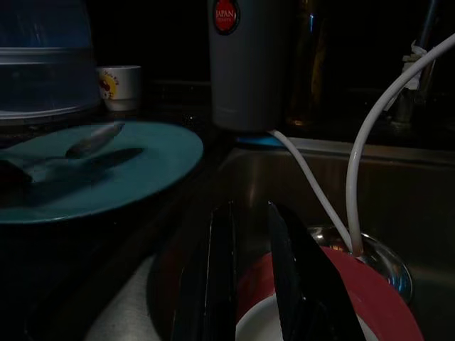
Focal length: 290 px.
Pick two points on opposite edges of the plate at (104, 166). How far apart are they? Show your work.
Physical size ≈ 15.9 cm
Edge pixels: (34, 181), (202, 147)
Size in the image = √((202 - 34)² + (181 - 147)²) = 171 px
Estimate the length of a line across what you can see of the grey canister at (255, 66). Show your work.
Physical size ≈ 11.3 cm
Edge pixels: (210, 66), (286, 66)
Size in the image = 286 - 210 = 76 px
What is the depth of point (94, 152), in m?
0.296
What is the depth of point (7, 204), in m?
0.216
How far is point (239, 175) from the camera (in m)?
0.419
